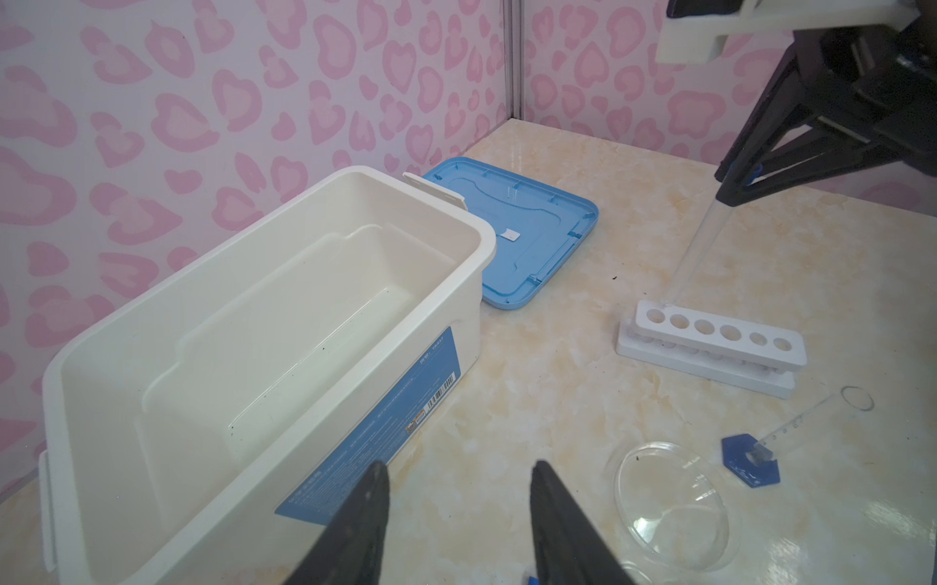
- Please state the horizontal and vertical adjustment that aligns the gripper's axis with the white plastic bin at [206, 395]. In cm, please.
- It's 27 cm left and 17 cm down in the gripper's frame.
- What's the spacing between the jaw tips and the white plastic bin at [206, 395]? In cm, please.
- 39 cm away.
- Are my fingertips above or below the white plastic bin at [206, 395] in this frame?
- The fingertips appear below the white plastic bin at [206, 395] in the frame.
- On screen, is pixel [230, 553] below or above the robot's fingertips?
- Pixel [230, 553] appears below the robot's fingertips in the picture.
